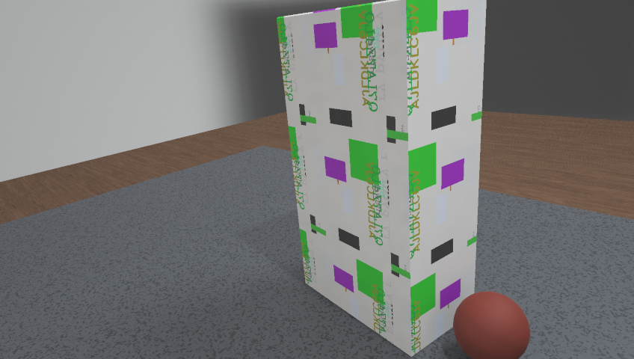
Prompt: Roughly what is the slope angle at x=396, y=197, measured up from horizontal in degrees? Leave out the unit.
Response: 90

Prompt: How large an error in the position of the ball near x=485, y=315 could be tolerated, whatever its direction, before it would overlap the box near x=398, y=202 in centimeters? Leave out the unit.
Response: 0.9

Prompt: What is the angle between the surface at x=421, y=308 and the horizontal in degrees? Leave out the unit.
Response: 90

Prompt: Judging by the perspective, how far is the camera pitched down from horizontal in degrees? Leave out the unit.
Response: 19

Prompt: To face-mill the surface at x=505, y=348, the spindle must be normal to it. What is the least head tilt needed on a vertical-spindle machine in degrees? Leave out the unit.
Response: 82

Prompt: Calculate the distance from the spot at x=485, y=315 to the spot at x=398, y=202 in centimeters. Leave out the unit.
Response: 7.6

